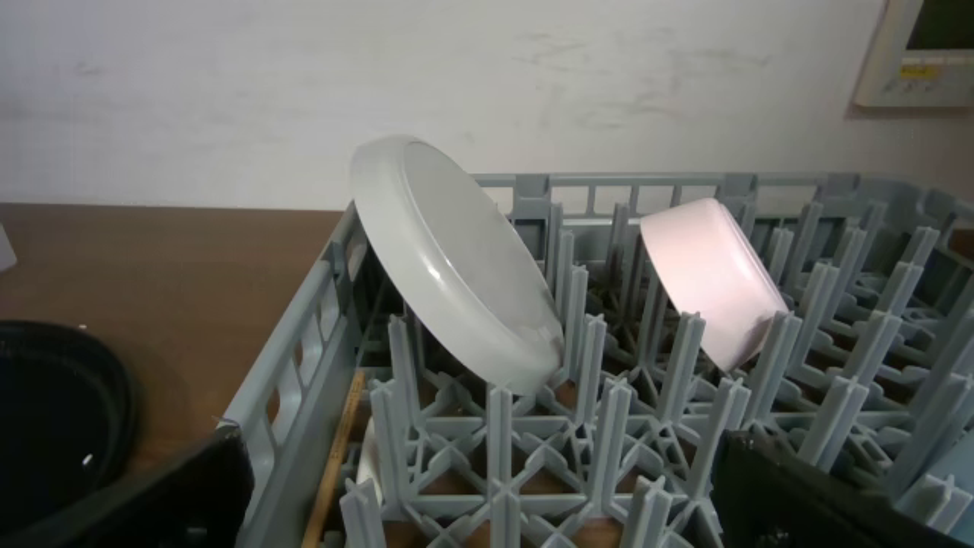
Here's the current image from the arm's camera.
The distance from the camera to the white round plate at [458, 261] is 25.0 centimeters.
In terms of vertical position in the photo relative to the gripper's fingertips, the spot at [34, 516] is further down.
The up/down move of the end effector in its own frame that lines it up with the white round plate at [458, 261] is 2.7 centimeters down.
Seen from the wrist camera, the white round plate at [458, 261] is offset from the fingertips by 1.3 centimeters to the left.
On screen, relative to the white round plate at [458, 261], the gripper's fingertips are lower.
